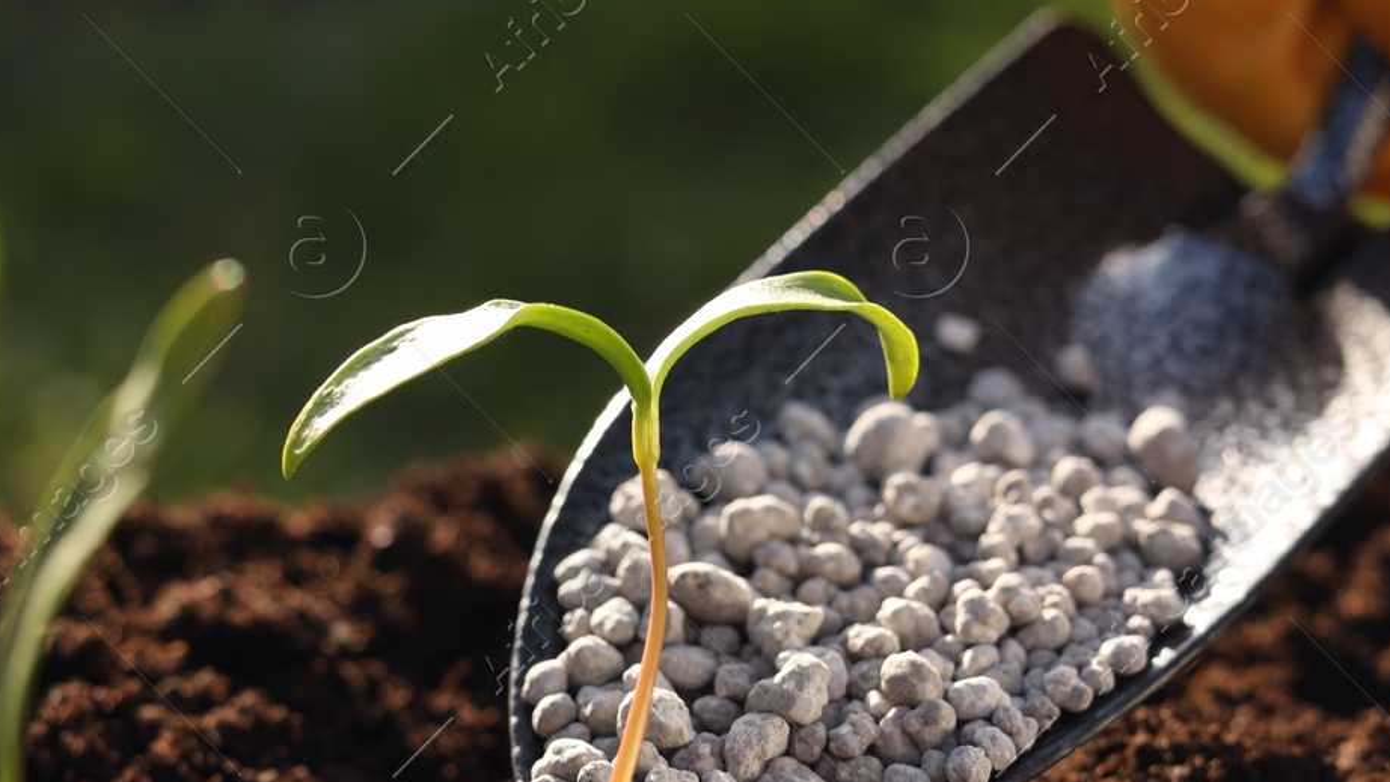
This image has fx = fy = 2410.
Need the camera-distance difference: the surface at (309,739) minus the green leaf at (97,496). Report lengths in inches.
3.0
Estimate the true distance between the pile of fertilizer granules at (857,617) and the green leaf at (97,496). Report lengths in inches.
3.6
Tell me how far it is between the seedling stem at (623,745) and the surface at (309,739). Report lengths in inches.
2.8
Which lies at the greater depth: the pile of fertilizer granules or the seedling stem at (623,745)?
pile of fertilizer granules
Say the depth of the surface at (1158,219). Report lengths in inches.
13.0
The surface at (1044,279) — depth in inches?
12.5
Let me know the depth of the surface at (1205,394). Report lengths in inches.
11.9
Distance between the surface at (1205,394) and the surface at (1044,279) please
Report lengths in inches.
1.1
